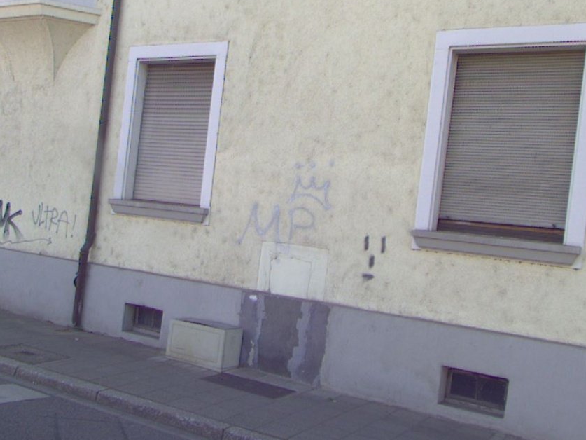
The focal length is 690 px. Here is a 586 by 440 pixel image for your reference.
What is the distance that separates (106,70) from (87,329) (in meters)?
3.24

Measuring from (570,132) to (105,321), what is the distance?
5699 mm

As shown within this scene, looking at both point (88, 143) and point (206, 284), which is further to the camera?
point (88, 143)

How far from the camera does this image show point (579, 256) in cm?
616

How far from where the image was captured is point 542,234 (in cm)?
659

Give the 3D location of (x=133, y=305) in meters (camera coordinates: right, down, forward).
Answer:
(-1.99, 1.02, 8.45)

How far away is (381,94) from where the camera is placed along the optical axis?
7.22 meters

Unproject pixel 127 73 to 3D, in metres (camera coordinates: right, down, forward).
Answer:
(-2.13, -1.81, 8.83)

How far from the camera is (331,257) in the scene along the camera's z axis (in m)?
7.34

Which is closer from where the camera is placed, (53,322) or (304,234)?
(304,234)

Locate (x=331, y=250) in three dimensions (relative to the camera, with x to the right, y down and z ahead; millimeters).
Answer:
(404, 317, 7360)

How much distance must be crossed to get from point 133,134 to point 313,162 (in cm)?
263

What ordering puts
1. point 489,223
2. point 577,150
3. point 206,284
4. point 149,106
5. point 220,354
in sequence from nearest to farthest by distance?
1. point 577,150
2. point 489,223
3. point 220,354
4. point 206,284
5. point 149,106

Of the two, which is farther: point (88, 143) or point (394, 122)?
point (88, 143)

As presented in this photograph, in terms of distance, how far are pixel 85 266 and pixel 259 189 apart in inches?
103

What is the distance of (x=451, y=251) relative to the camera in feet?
21.9

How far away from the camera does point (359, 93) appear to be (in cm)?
734

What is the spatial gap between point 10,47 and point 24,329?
13.0 ft

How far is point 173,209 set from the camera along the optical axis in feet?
26.8

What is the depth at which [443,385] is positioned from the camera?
6.68 meters

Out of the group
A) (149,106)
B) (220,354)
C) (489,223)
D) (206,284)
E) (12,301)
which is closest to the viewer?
(489,223)

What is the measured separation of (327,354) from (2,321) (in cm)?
446

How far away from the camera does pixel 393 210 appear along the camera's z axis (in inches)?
279
